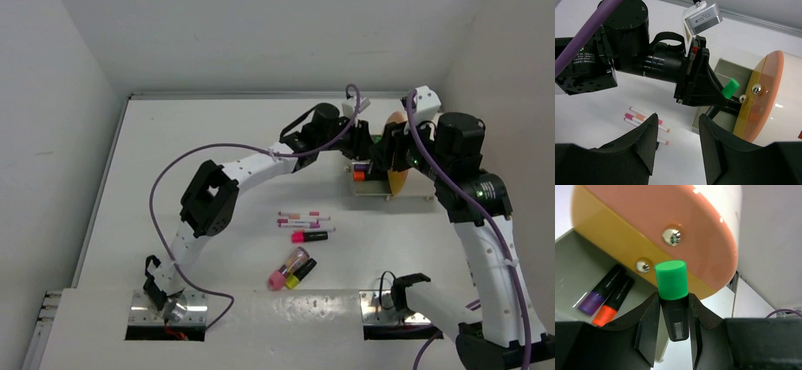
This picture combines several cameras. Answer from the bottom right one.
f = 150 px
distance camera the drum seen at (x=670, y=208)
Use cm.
14.6
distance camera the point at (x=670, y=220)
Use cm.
15.5
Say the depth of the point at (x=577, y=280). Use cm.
25.3
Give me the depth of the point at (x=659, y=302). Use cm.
11.3
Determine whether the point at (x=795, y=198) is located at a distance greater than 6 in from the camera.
yes
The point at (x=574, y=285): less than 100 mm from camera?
no
